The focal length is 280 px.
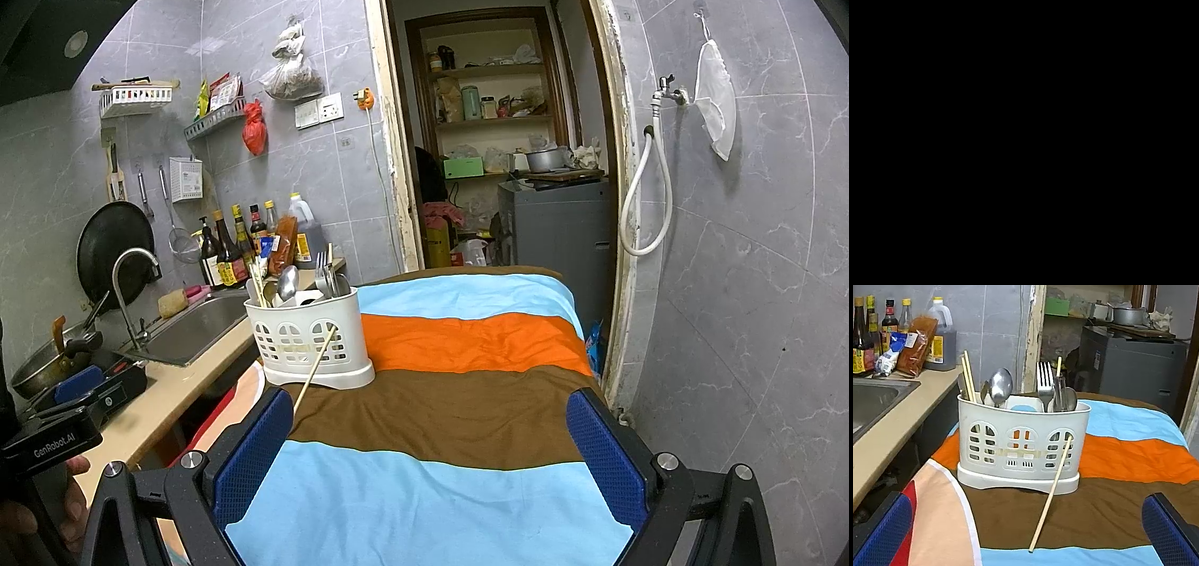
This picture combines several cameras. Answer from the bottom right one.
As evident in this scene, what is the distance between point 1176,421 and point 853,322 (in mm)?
1401

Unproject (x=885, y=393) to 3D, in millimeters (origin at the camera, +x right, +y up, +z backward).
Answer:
(-420, 93, -751)

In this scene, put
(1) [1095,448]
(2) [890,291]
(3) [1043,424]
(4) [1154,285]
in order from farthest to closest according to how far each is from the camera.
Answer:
(4) [1154,285], (2) [890,291], (1) [1095,448], (3) [1043,424]

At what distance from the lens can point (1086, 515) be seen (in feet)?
1.185

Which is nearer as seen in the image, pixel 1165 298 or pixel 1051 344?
pixel 1165 298

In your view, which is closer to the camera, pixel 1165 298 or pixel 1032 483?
pixel 1032 483

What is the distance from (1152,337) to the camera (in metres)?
1.352

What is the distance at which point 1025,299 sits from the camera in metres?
0.895

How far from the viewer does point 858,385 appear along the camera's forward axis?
752mm

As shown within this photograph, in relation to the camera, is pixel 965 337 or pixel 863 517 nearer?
pixel 863 517

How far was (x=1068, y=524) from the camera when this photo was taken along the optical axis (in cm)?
34.5

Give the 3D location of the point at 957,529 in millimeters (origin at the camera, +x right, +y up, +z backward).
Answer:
(-85, -130, -322)

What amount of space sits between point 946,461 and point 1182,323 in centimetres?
156.3

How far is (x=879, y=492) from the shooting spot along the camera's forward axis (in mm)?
422

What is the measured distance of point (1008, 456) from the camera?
0.381m

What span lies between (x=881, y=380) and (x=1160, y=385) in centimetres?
134.2

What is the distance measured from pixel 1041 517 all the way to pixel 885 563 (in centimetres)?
26.3

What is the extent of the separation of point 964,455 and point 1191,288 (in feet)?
5.161

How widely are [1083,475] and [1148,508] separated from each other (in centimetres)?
35.4

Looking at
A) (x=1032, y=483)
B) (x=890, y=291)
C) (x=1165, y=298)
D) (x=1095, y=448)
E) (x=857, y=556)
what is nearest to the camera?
(x=857, y=556)

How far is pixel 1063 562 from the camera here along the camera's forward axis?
11.28 inches

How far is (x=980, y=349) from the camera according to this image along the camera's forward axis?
97.4 cm

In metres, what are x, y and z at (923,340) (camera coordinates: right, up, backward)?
(-0.333, 0.275, -0.830)
